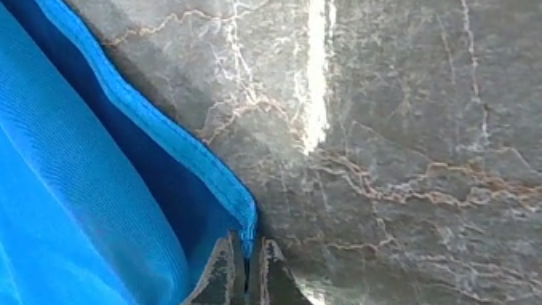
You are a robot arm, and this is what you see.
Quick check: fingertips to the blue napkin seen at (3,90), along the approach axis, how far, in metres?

0.051 m

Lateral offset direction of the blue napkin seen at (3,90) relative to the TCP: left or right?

left

